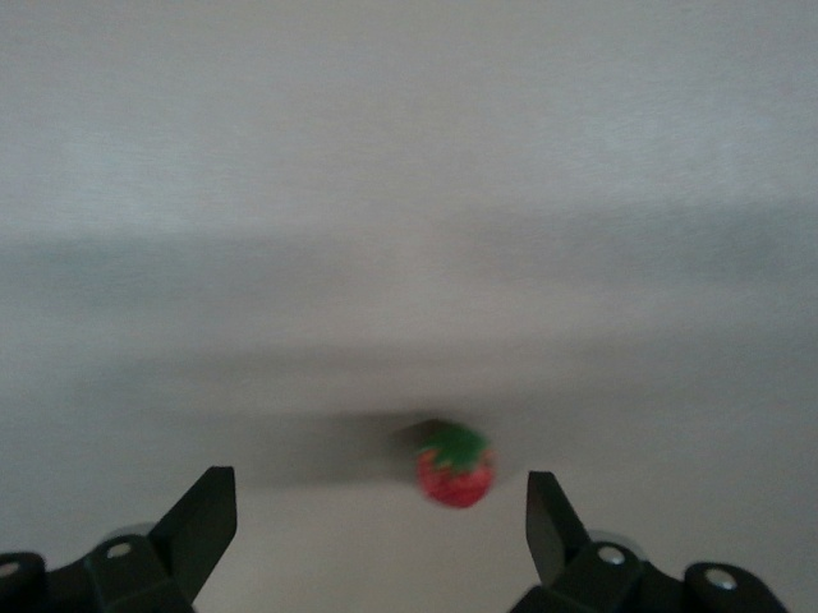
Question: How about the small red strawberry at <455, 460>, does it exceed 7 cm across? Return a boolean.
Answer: False

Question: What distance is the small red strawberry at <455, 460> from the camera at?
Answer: 18.8 cm

